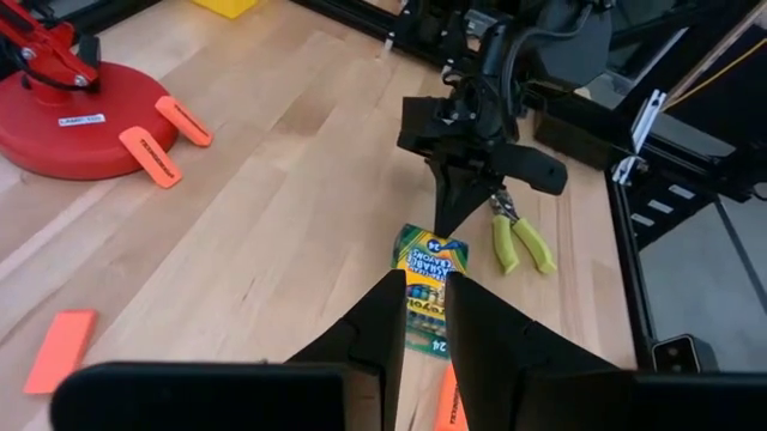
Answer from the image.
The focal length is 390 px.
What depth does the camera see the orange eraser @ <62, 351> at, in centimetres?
Close to 25.6 cm.
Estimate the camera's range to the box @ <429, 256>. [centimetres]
Maybe 38.0 cm.
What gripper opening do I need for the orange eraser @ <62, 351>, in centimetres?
roughly 2.5 cm
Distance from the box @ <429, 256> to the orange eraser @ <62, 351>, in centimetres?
I'd say 29.1 cm.
